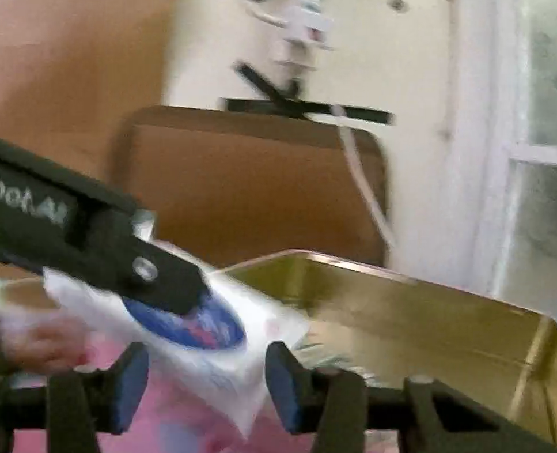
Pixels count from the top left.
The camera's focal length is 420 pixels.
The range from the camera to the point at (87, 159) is 50 cm.
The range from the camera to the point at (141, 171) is 49 cm.
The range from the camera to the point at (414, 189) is 57 cm.
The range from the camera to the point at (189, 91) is 51 cm.
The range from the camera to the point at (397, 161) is 56 cm.
